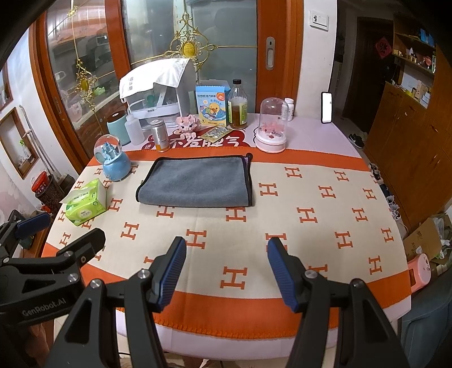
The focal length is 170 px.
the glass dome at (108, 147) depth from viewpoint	42.6 centimetres.
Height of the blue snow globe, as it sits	13.4 centimetres.
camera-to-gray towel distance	44.5 centimetres.
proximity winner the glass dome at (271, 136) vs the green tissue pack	The green tissue pack.
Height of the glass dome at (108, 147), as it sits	14.2 centimetres.
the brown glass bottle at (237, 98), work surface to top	18.9 centimetres.
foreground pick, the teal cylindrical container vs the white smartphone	The teal cylindrical container.
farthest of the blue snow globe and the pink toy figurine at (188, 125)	The pink toy figurine.
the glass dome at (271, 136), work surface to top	16.1 centimetres.
